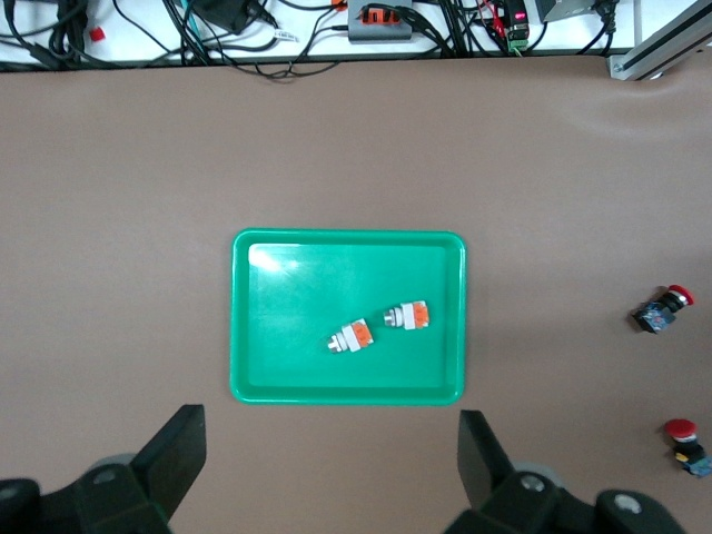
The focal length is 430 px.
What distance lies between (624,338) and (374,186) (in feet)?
1.473

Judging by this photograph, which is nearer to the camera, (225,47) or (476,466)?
(476,466)

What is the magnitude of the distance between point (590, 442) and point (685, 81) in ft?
1.884

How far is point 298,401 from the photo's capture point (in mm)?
623

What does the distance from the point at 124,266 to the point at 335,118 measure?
0.382m

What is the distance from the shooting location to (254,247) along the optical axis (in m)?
0.639

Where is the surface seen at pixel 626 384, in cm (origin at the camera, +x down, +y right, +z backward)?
(17.3, 41.1, -65.7)

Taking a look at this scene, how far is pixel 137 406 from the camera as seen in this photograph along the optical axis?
633 millimetres

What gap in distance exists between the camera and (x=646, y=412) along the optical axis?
2.157 ft

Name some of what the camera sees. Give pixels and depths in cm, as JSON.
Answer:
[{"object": "green tray", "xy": [347, 238], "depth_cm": 62.8}]

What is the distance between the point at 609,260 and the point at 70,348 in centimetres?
81.9

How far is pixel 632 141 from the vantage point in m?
0.658

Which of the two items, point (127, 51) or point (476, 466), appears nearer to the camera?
point (476, 466)

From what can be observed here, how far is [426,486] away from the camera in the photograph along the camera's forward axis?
64.7cm

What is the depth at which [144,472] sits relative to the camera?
0.113 m

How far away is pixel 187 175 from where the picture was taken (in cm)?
63.6

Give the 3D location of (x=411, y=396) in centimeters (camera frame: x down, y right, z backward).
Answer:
(18.3, 7.5, -63.1)

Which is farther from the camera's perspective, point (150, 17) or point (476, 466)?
point (150, 17)
